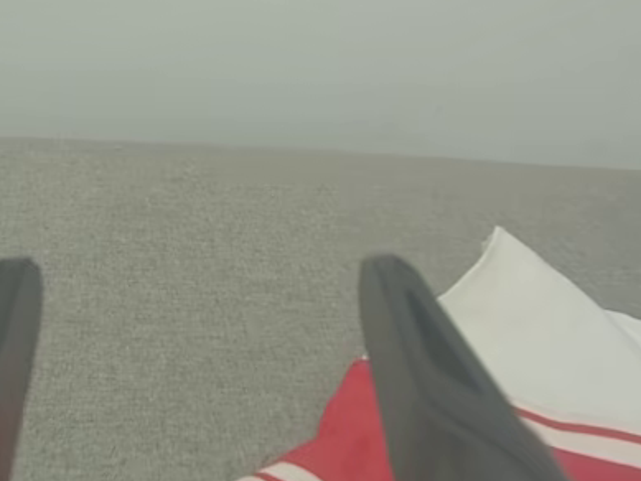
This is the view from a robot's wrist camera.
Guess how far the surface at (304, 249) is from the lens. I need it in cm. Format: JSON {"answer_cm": 38.4}
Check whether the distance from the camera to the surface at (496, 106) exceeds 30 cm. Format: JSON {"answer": true}
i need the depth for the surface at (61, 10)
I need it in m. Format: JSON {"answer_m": 0.567}
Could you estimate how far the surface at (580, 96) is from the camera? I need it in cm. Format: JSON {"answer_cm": 71.4}
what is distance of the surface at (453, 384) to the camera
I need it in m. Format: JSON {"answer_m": 0.083}
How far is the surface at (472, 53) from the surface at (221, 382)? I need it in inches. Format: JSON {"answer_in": 17.7}
